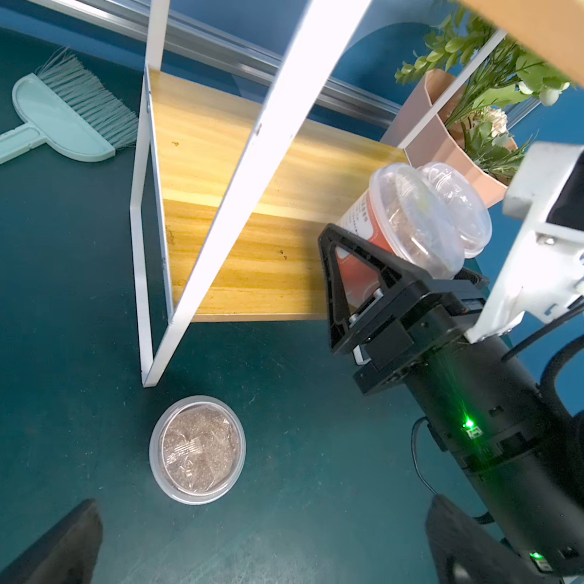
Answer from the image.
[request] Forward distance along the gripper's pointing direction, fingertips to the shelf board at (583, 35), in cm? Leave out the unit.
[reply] 4.6
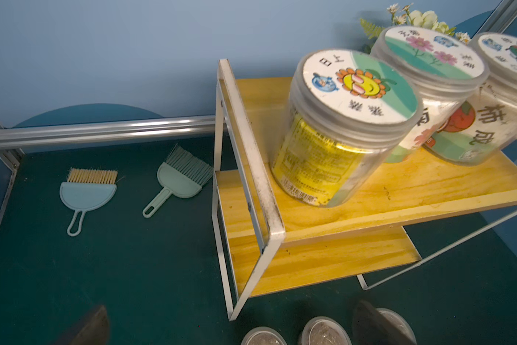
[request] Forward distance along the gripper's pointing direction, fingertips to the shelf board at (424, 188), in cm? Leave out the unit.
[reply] 13.4
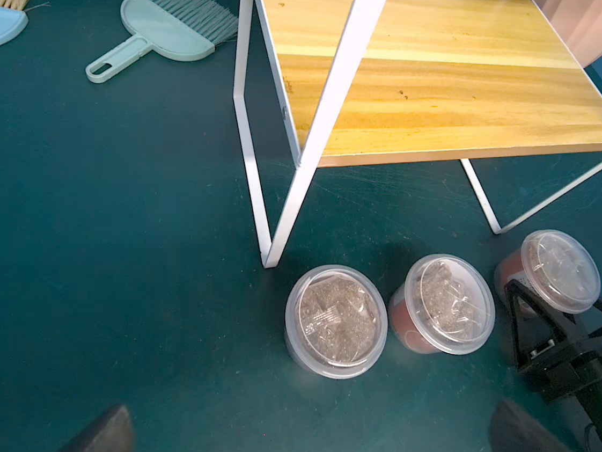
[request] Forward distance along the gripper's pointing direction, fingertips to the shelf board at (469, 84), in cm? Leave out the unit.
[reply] 21.6
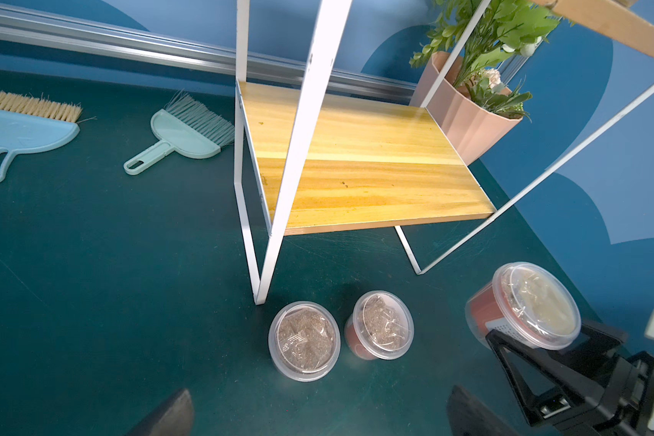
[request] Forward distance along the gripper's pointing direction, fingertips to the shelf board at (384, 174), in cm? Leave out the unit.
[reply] 22.5
